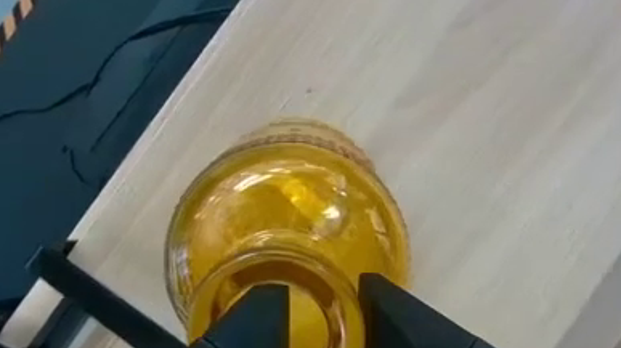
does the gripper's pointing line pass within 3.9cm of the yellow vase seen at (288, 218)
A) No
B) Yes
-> B
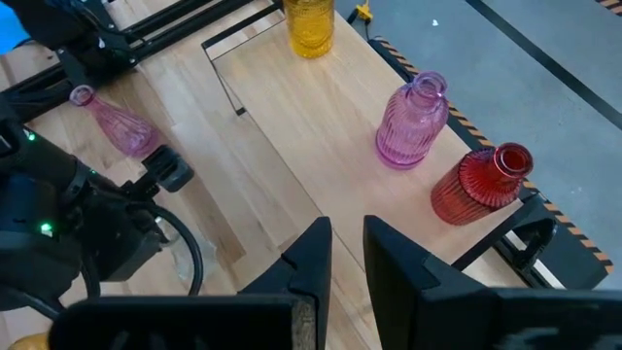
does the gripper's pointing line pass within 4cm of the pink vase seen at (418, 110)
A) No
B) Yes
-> A
